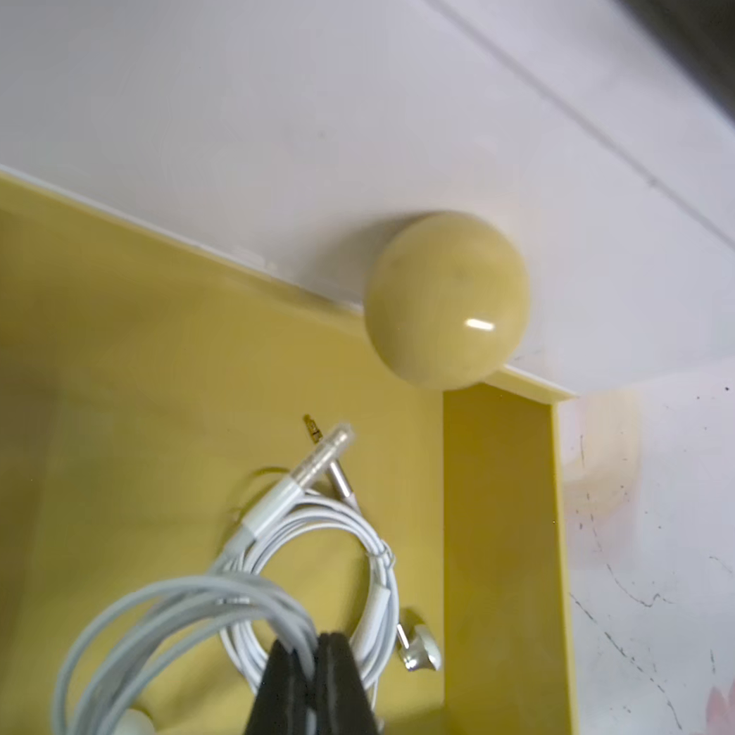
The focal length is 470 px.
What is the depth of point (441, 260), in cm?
7.4
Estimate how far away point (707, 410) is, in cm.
37.4
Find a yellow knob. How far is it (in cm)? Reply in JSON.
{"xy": [445, 298], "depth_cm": 7.4}
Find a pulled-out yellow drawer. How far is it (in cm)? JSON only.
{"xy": [70, 384], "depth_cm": 14.4}
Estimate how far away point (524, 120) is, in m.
0.061
